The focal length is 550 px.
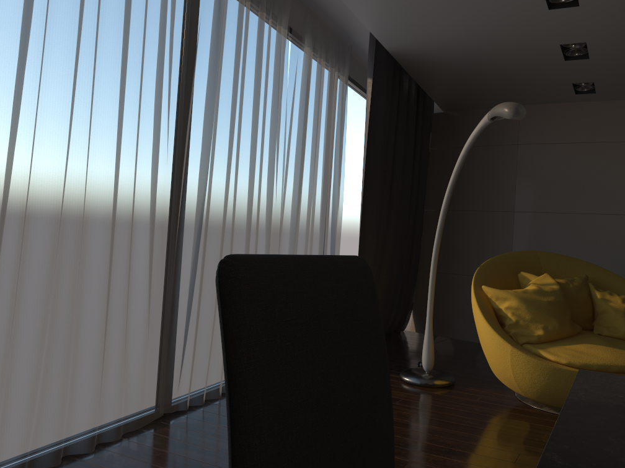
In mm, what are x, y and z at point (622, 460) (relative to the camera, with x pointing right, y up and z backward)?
(347, -256, -580)

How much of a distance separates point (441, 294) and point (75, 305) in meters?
4.27

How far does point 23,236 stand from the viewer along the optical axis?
221 centimetres

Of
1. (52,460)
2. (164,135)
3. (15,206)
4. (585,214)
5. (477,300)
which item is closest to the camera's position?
(15,206)

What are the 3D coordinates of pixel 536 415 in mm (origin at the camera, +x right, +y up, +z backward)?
(1355, -1104, -3199)

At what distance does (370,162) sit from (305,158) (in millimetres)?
586

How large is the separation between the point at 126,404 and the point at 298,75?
2520mm

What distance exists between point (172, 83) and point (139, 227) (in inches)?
29.7

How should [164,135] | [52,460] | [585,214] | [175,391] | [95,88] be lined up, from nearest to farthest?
[52,460] < [95,88] < [164,135] < [175,391] < [585,214]

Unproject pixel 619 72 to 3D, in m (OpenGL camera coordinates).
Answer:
(2.49, 1.32, -4.18)

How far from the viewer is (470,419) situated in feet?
10.1

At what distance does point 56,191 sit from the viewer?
2.24 meters

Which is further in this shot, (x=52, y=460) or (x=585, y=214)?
(x=585, y=214)

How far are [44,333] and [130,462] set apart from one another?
66cm

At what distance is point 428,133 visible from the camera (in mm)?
5778

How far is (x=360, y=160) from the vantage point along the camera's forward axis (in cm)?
542

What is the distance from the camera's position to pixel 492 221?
555 centimetres

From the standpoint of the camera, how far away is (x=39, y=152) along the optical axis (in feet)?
7.34

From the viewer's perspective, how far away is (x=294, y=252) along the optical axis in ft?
13.1

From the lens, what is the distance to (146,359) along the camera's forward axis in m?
2.73

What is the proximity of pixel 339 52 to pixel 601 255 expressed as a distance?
3.09 meters

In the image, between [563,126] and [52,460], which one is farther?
[563,126]

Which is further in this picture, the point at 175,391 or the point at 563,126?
the point at 563,126
